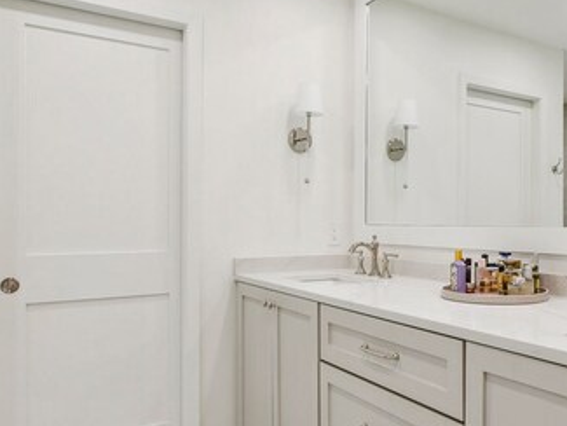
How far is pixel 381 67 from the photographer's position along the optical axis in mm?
2683

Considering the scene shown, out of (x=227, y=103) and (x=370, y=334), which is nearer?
(x=370, y=334)

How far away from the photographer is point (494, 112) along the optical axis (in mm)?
2058

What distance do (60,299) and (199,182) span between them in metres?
0.71

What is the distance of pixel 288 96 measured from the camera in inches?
107

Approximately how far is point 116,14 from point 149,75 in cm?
26

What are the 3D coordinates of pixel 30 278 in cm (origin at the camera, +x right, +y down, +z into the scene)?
(-94, 26, 233)

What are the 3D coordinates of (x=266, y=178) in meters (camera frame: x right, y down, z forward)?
(-0.07, -0.16, 2.66)

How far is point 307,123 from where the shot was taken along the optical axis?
2721 mm

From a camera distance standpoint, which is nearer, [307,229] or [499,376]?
[499,376]

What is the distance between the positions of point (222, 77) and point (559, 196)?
1.55 meters

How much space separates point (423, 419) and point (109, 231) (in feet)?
5.22

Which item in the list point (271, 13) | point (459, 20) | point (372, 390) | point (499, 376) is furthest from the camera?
point (271, 13)

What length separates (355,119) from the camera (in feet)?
9.29

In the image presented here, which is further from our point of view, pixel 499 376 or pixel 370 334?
pixel 370 334

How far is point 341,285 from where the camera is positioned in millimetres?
2218

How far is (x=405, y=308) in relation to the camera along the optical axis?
5.03 feet

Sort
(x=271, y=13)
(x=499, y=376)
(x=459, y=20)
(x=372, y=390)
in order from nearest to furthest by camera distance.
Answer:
1. (x=499, y=376)
2. (x=372, y=390)
3. (x=459, y=20)
4. (x=271, y=13)

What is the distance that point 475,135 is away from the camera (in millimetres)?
2167

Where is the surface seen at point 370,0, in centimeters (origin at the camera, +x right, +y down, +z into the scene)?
(43, -103, 273)

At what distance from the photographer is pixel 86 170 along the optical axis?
2425mm

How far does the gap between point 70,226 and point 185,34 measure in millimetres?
937

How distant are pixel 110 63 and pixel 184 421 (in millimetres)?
1532
